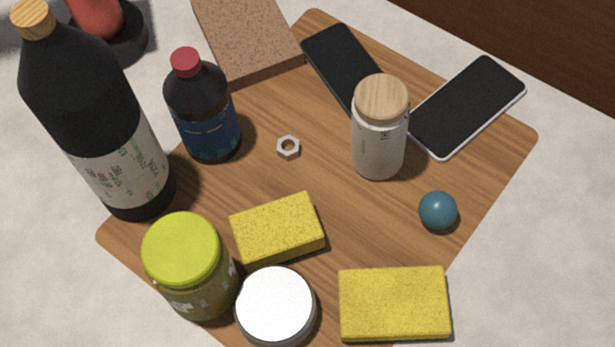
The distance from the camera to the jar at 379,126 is 26.8 inches.
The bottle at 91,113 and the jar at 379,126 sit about 10.9 inches from each other.
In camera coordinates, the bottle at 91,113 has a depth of 23.0 inches.
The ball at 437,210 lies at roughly 28.3 inches from the camera.
